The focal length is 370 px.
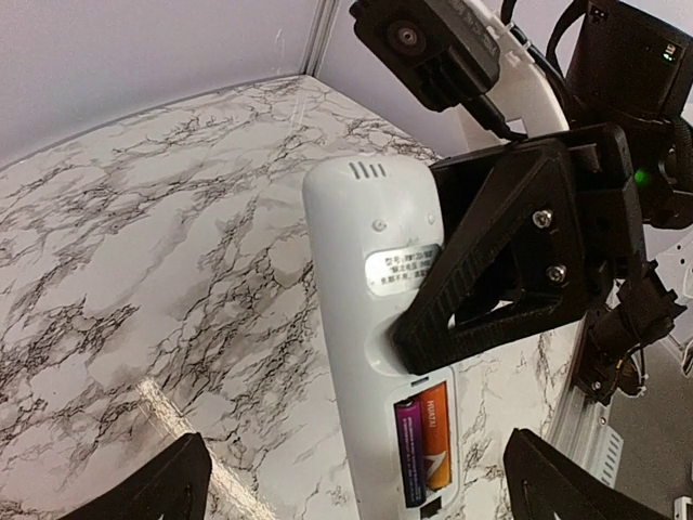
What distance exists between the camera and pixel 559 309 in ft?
0.376

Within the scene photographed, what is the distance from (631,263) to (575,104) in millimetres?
91

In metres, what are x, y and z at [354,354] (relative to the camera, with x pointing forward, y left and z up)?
(0.102, 0.000, -0.025)

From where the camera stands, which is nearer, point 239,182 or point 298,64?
point 239,182

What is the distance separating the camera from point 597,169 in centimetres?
10.7

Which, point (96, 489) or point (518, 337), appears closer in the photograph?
point (518, 337)

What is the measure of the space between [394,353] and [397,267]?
25mm

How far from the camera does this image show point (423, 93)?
12.6 cm

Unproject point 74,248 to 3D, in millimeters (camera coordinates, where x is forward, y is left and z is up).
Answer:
(303, 289, 20)

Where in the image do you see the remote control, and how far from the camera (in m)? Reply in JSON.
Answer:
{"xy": [357, 228], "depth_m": 0.097}

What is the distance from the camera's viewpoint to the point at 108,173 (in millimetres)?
380

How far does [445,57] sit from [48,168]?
1.646 ft

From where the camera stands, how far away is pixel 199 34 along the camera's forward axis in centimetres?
49.3

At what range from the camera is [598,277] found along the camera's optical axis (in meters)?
0.116

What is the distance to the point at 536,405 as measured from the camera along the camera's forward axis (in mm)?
349

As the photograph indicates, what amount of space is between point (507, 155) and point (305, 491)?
25.9 cm

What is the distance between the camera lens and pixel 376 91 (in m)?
0.709

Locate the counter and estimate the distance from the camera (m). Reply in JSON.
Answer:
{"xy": [162, 271], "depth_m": 0.324}

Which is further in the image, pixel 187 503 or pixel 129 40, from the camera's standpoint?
pixel 129 40
